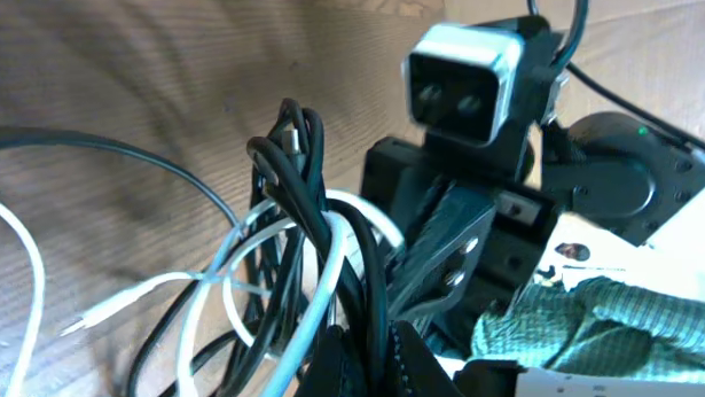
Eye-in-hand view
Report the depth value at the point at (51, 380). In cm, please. The camera is 17.4 cm from the point at (51, 380).
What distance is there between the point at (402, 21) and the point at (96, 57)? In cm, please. 46.2 cm
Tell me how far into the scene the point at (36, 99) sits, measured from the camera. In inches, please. Roughly 6.4 in from the viewpoint.
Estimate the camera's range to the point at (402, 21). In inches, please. I'd say 21.7 in.
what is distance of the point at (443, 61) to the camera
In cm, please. Roughly 14.6 cm.
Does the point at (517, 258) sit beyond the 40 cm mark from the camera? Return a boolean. false
